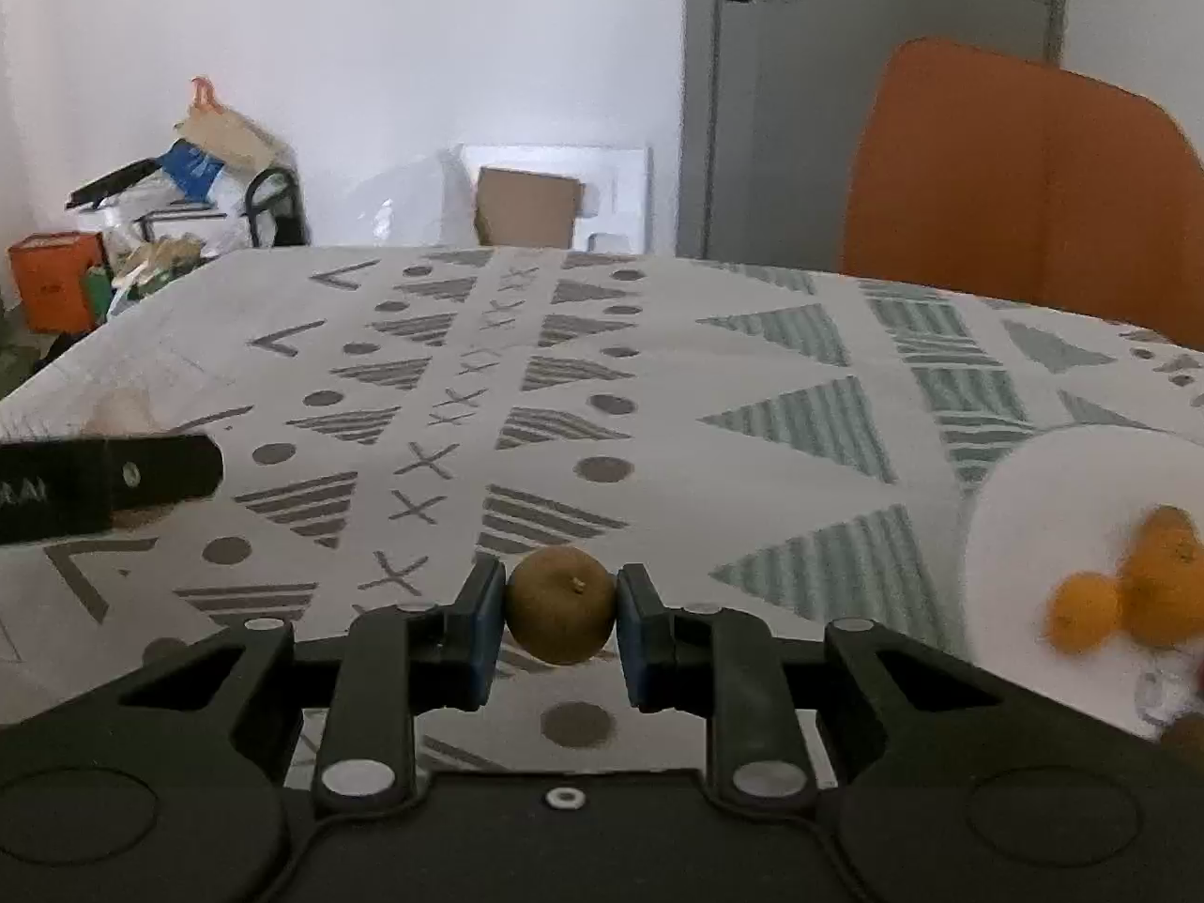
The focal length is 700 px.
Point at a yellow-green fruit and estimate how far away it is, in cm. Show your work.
Location: (557, 600)
Edge pixels: (560, 547), (560, 665)
Span in pixels = 665 − 547 = 118 px
Physical span ≈ 2.1 cm
Distance = focal length × physical span ÷ span in pixels = 700 × 2.1 ÷ 118 = 12.5 cm
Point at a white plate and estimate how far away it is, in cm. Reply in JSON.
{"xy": [1059, 511], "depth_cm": 18.6}
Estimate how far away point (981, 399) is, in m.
0.279
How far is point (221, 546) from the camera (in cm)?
21.6
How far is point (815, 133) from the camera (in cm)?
138.9
